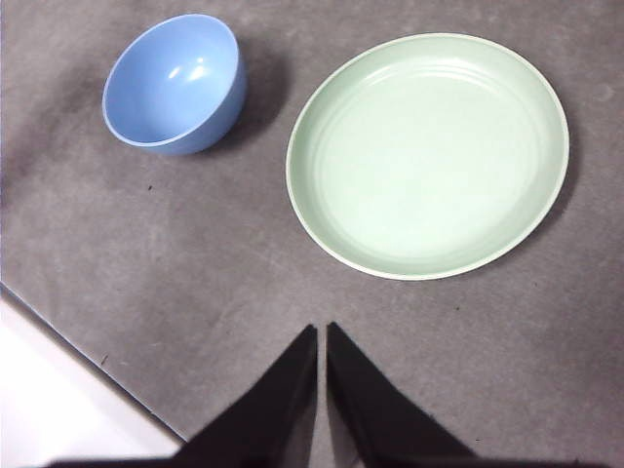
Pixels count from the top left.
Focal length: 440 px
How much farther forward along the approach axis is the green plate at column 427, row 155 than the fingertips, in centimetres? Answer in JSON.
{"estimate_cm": 23.4}

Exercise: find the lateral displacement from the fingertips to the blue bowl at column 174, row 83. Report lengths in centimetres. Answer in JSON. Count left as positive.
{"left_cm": 14.3}

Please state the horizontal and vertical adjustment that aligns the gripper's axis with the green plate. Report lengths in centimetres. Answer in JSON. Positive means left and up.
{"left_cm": -8.3, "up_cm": 0.5}

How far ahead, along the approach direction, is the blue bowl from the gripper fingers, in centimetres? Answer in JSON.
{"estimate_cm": 35.3}

